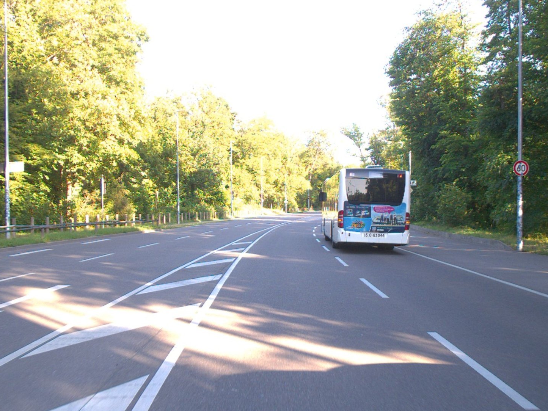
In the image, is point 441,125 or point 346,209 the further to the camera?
point 441,125

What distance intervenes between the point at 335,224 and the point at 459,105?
24.5m

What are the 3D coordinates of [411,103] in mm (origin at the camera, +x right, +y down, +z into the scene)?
(10687, -7544, 47410)

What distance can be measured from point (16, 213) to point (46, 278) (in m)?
20.5

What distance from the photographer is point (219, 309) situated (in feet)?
31.7

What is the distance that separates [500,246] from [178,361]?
23.4 metres

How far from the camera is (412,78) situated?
1980 inches

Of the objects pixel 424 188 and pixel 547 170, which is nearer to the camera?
pixel 547 170

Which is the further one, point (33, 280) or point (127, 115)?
point (127, 115)

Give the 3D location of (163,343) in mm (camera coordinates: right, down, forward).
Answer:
(-1281, 1526, 7100)

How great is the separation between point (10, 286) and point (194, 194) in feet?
199

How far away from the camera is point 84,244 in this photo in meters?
26.4

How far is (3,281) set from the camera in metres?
13.2

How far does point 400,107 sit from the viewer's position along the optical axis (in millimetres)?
48072

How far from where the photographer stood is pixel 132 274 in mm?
14684

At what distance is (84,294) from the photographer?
37.0ft

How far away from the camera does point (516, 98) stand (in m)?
28.7

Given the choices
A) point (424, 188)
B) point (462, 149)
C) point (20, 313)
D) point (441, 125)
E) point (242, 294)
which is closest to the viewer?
point (20, 313)

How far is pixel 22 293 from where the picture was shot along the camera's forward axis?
1143 centimetres

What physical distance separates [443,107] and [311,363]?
3932 cm

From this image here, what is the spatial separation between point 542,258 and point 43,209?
981 inches

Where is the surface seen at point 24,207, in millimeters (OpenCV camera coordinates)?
(-12786, 77, 31515)

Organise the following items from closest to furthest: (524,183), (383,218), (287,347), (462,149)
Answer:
(287,347) < (383,218) < (524,183) < (462,149)
